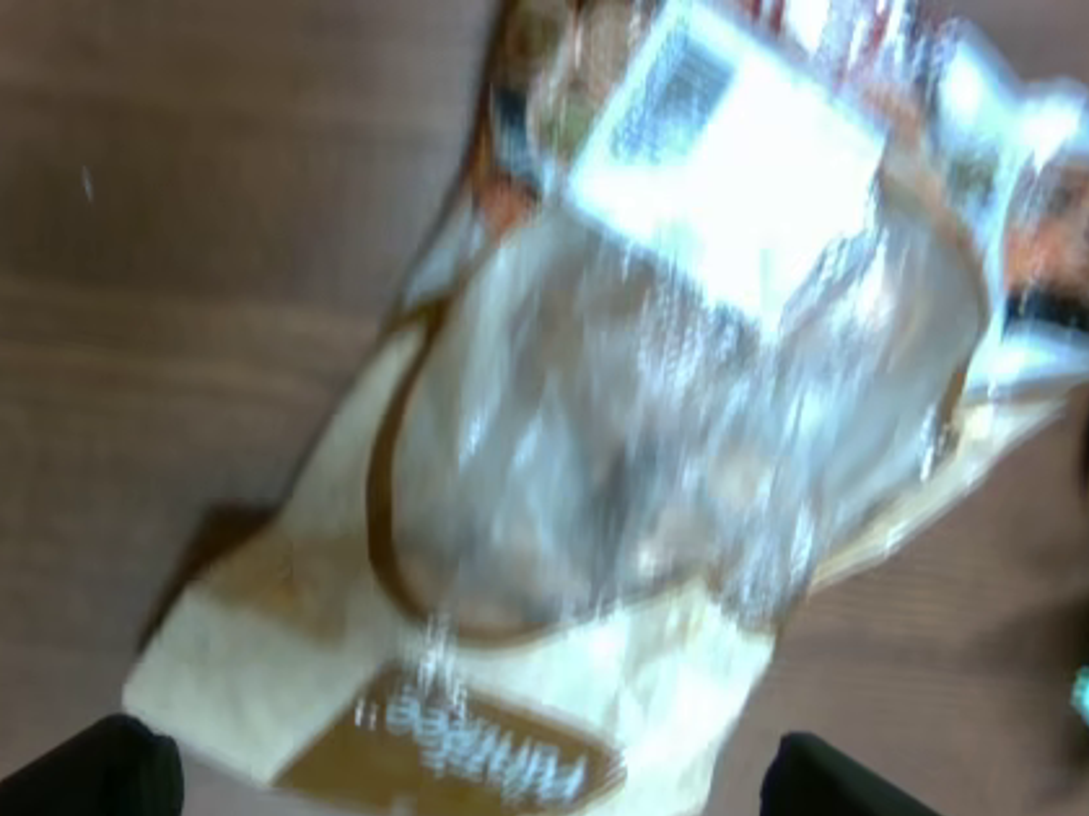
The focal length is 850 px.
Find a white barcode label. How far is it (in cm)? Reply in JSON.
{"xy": [727, 167], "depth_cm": 15.2}
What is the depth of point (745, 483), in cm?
18.0
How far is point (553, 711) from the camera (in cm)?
19.9
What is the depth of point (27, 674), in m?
0.22
